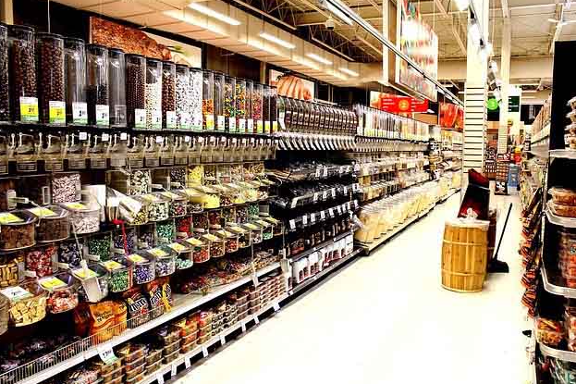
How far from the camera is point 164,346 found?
140 inches

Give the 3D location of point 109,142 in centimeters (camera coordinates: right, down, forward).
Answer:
(-106, -30, 299)

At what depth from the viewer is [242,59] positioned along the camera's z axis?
926 cm

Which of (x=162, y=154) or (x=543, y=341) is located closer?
(x=543, y=341)

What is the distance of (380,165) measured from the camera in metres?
8.94

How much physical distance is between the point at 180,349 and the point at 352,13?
3089 mm

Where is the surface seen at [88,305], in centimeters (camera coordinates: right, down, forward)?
(-119, 68, 301)

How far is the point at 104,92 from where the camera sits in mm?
2935

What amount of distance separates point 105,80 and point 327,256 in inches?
160

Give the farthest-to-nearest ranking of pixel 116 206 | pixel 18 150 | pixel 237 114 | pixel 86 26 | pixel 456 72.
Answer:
pixel 456 72, pixel 86 26, pixel 237 114, pixel 116 206, pixel 18 150

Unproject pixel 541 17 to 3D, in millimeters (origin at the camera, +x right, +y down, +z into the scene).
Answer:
(6678, -4606, 13298)

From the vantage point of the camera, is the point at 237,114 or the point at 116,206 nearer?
the point at 116,206

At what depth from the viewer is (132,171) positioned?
3396 millimetres

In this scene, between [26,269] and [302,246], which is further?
[302,246]

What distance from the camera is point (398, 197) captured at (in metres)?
9.92

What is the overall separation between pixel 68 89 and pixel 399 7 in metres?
4.87

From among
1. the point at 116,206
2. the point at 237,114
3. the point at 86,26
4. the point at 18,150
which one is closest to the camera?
the point at 18,150

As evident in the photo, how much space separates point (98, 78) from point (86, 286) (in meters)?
1.18

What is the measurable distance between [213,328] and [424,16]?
1053 cm

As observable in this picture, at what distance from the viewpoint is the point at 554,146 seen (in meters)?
2.76

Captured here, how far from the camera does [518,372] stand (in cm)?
391

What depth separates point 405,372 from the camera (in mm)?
3885

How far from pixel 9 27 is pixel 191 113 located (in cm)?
136
